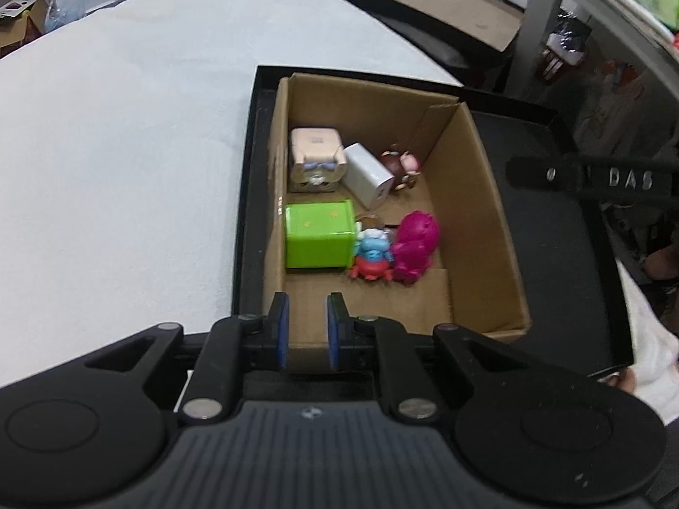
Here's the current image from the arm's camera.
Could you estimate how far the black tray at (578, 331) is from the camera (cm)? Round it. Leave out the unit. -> 30
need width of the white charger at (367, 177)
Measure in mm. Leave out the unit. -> 48
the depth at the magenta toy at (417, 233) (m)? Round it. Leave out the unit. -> 0.28
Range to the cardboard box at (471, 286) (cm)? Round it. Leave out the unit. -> 25
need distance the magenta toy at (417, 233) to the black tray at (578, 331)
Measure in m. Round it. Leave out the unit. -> 0.23
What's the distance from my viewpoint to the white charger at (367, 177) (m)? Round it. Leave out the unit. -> 0.30
